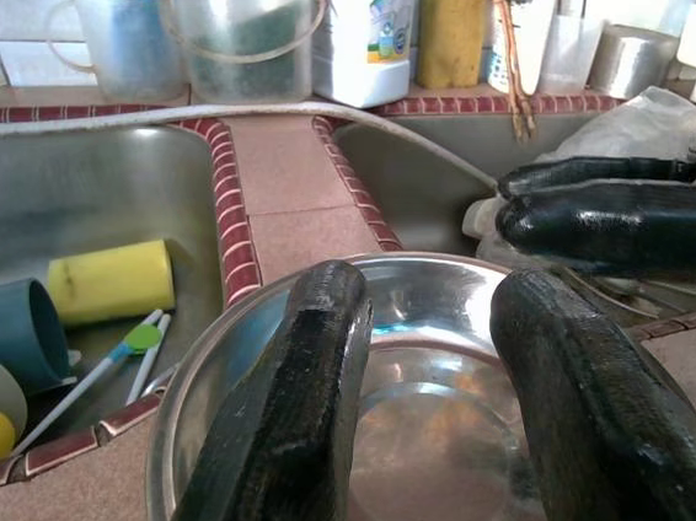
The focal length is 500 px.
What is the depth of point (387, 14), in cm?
41.0
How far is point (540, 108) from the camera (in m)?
0.52
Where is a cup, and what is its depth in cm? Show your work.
Pixel: (33, 352)
Opposite edges: (24, 280), (38, 391)
Span in the image = √((38 - 24)² + (391 - 280)²) = 112 px
True span ≈ 7.4 cm
Depth = focal length · true span / span in the image = 500 · 7.4 / 112 = 33.0 cm
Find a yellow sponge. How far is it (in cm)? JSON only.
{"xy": [118, 282], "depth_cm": 40.9}
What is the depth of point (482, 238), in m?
0.48
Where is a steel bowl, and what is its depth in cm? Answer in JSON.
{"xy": [440, 474], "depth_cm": 16.2}
